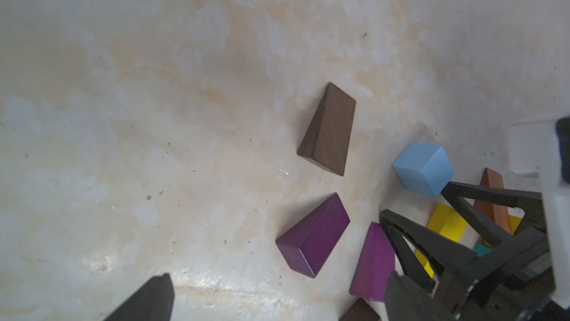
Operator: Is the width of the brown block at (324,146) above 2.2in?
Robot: no
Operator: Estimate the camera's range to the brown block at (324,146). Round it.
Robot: 7in
